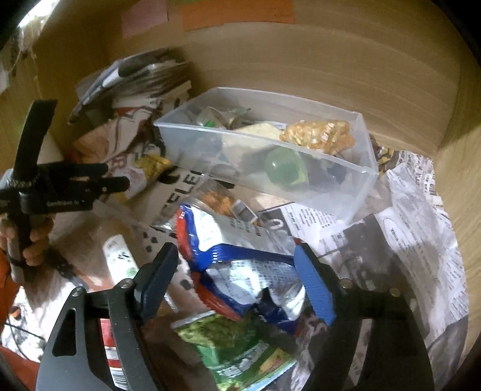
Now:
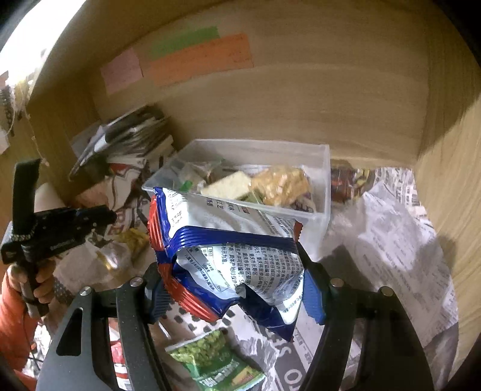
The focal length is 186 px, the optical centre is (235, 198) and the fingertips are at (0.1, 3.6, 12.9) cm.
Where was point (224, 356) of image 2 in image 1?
[250, 334]
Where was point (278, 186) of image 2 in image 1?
[324, 133]
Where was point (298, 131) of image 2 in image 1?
[332, 96]
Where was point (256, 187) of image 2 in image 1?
[293, 134]
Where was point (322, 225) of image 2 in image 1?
[369, 181]
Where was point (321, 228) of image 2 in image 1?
[366, 186]
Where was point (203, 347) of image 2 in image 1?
[225, 323]
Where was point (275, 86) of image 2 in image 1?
[314, 48]
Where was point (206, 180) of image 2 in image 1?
[227, 127]
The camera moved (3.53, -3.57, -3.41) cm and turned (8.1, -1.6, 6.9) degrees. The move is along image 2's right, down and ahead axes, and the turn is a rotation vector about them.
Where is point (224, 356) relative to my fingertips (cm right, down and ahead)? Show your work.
Match in image 1: (250, 334)
Lens distortion: too large to triangulate
Depth by eye ~ 12.4 cm
Right of the camera ~ -1.0 cm
Down from the camera ~ 14.4 cm
Offset = (right, down, depth) - fingertips = (-1.0, 14.4, 12.4) - (0.1, 3.6, 12.9) = (-1.1, 10.8, -0.5) cm
Would closing now pinch that exact spot? no
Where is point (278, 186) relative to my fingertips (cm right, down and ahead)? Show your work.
Match in image 1: (324, 133)
Lens distortion: too large to triangulate
Depth by eye ~ 19.2 cm
Right of the camera = (x - centre x) * depth / focal length = (278 - 235) * 19.2 / 186 = 4.4 cm
Down from the camera = (y - centre y) * depth / focal length = (186 - 198) * 19.2 / 186 = -1.2 cm
Offset = (right, down, depth) - fingertips = (4.4, -1.2, 19.2) - (0.1, 3.6, 12.9) = (4.3, -4.8, 6.3) cm
Would closing now pinch that exact spot? no
